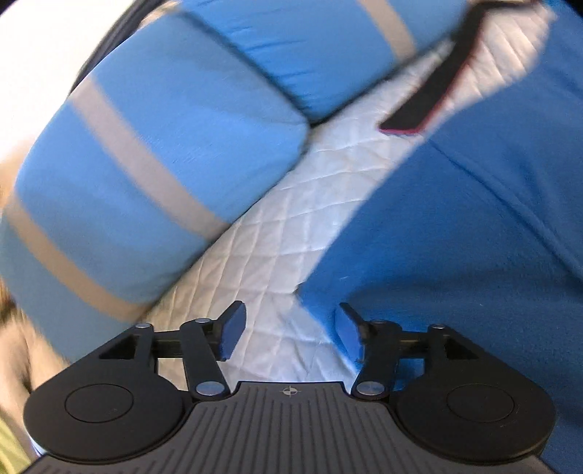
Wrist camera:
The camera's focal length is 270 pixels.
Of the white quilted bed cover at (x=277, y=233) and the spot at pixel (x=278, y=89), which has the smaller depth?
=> The white quilted bed cover at (x=277, y=233)
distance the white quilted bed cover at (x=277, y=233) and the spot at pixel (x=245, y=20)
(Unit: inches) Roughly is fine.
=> 13 in
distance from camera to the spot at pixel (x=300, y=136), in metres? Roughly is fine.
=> 0.40 m
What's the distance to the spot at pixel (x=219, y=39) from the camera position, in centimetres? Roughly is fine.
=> 33 cm
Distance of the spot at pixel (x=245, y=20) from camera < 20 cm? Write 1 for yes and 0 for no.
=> 0
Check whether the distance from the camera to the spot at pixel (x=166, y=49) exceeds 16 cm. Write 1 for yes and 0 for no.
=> 1
